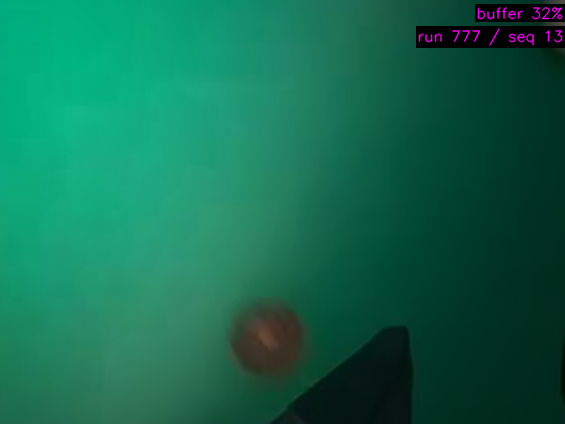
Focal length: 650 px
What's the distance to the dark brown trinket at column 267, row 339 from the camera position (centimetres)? 20 cm
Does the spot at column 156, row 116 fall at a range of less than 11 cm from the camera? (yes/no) no
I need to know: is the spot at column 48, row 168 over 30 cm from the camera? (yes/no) no
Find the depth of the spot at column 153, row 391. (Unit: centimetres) 20 cm
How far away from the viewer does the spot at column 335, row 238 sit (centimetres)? 22 cm
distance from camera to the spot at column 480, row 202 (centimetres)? 22 cm
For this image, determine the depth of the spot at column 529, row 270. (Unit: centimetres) 22 cm
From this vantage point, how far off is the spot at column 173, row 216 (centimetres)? 22 cm
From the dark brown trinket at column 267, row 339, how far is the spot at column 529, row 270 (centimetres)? 9 cm
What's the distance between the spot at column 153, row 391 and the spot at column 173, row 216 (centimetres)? 5 cm
